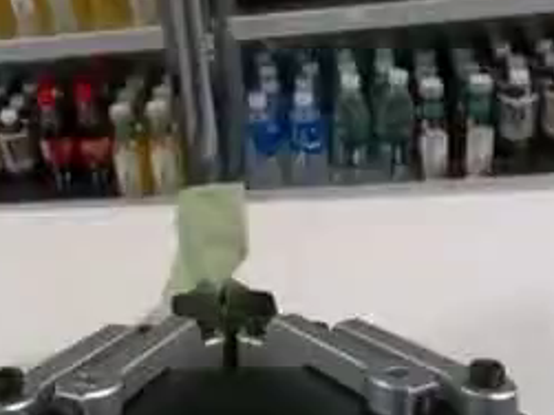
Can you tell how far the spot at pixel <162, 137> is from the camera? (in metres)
Depth: 1.331 metres.
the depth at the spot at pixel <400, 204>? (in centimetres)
55.9 centimetres, roughly.
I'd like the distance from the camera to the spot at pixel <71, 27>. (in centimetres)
The spot at pixel <71, 27> sits about 124.6 centimetres away.
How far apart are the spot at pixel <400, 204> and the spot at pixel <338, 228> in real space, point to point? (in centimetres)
Just about 5.5 centimetres.
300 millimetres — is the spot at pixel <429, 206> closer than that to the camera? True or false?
False
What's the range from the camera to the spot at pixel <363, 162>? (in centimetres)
Depth: 133.6 centimetres.
